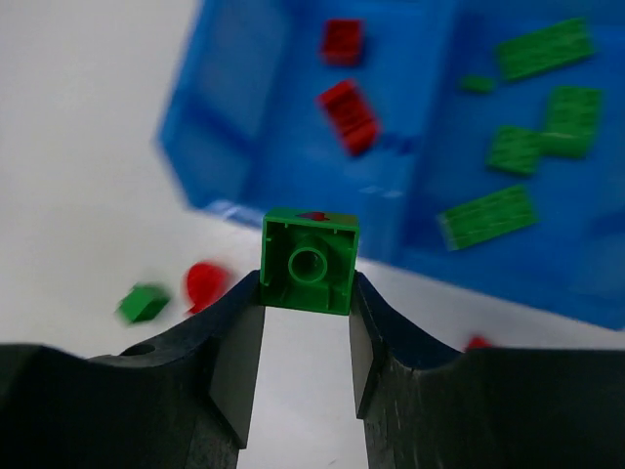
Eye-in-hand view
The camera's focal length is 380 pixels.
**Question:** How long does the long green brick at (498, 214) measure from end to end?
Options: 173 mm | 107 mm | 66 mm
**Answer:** 66 mm

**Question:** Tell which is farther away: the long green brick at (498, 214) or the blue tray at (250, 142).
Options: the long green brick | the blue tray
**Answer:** the blue tray

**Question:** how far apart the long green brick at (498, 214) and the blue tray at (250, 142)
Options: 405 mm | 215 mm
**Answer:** 215 mm

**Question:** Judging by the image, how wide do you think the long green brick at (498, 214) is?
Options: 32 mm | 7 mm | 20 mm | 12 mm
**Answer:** 32 mm

